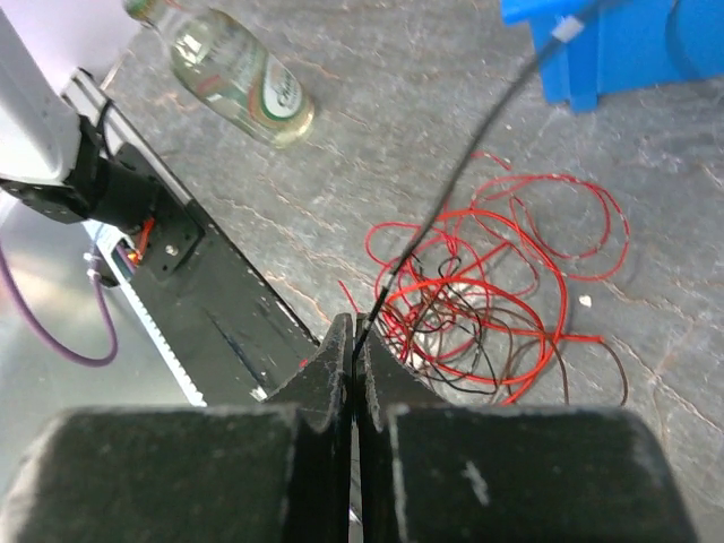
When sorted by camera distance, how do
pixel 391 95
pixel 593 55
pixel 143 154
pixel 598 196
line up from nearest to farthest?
pixel 593 55 → pixel 598 196 → pixel 391 95 → pixel 143 154

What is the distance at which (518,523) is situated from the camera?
29 mm

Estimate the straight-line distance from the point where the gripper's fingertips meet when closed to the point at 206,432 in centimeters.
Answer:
11.7

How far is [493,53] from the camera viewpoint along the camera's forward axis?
339 millimetres

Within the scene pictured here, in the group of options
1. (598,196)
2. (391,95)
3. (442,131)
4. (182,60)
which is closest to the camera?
(598,196)

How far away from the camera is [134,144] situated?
52.5 centimetres

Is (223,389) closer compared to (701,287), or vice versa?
(701,287)

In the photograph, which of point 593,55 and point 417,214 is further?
point 417,214

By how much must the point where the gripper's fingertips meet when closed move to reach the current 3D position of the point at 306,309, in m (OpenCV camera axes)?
(-0.043, 0.013, 0.219)

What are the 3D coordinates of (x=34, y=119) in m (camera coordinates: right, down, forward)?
(-0.223, -0.105, 0.299)

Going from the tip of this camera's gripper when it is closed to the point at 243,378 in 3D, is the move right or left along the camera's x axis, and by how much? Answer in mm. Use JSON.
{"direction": "left", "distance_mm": 98}

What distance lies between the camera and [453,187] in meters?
0.331

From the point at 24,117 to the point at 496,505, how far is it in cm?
36.6

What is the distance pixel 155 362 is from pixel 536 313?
0.355 meters

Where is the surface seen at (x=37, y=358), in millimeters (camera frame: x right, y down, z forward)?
(-393, 105, 533)

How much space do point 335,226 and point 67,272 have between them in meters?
0.382

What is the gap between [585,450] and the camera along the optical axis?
0.032 metres

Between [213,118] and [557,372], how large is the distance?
414mm

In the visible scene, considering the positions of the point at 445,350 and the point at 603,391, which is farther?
the point at 445,350

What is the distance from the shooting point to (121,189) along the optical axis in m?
0.431

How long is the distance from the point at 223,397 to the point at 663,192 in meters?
0.363

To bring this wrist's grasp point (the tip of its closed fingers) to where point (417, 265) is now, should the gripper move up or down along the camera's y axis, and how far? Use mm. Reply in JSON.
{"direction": "up", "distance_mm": 23}

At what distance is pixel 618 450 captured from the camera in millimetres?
32

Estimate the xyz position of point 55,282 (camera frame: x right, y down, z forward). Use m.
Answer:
(-0.381, 0.013, 0.548)

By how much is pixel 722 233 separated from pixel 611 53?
0.394 feet

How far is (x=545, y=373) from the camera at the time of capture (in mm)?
276

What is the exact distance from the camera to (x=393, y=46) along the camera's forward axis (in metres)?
0.384
